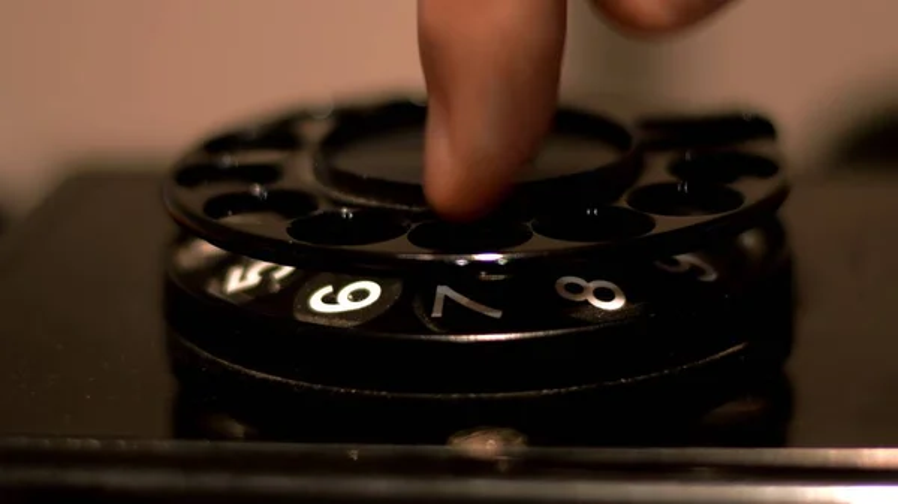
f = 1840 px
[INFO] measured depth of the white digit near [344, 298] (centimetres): 21.3
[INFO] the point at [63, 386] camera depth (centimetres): 21.0
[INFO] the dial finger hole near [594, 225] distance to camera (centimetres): 22.0
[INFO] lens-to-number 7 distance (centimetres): 20.9
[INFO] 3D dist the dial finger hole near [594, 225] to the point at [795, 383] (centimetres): 3.1
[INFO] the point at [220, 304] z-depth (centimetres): 21.3
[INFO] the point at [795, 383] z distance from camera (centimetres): 20.6
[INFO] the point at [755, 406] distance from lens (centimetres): 20.1
